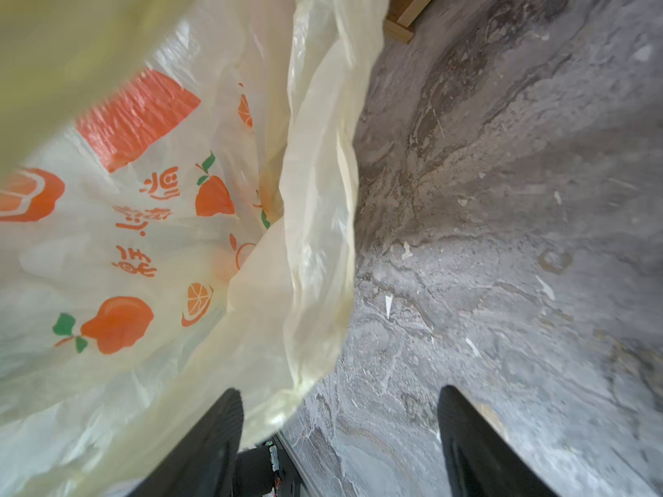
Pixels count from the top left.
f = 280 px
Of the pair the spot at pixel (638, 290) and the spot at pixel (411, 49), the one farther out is the spot at pixel (411, 49).
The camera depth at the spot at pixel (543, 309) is 137 mm.
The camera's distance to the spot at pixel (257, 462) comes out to 442 mm.
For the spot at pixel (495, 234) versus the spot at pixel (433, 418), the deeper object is the spot at pixel (433, 418).
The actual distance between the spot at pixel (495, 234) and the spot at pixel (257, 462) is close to 476 mm.
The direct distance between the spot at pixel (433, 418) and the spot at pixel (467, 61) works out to 232 mm.
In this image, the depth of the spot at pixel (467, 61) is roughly 184 mm.
